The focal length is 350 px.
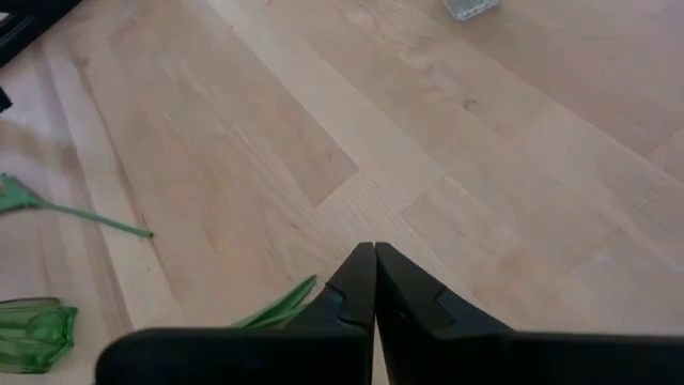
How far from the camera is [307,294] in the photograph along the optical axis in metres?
0.259

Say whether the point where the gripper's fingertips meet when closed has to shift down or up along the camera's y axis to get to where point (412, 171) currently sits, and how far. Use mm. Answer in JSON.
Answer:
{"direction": "up", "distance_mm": 36}

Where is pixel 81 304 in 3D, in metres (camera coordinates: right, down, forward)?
(-0.247, 0.103, 0.321)

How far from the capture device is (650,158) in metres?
0.223

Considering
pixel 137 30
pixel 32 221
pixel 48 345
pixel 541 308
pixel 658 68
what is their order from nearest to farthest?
pixel 541 308, pixel 658 68, pixel 48 345, pixel 32 221, pixel 137 30

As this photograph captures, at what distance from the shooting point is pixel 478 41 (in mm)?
293

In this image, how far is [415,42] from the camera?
313mm

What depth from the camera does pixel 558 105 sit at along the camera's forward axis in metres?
0.253

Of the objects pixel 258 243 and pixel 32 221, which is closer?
pixel 258 243

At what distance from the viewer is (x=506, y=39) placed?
0.286 meters

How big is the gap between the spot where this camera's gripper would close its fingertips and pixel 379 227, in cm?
15.4

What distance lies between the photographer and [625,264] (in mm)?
207

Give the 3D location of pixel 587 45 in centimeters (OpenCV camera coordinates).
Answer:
(18.7, -11.4, 26.2)

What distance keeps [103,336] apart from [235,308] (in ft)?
0.442

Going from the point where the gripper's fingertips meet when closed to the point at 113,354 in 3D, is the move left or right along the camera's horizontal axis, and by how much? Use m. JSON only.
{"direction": "left", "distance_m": 0.034}

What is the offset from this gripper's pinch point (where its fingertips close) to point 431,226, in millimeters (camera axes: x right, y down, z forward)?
(53, 5, 141)

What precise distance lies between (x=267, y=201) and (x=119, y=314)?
16.8 cm

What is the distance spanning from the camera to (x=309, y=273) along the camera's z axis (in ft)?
0.871

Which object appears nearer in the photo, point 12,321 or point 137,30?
point 12,321

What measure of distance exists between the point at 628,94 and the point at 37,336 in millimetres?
514

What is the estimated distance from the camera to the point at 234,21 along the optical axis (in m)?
0.404

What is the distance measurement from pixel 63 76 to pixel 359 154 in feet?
1.531

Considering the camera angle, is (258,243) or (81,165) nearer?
(258,243)

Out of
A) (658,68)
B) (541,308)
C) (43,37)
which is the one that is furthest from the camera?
(43,37)

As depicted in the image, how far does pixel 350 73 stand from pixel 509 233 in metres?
0.198

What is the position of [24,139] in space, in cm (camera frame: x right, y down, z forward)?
(-42.2, -7.2, 45.1)

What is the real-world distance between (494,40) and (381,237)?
19.2 cm
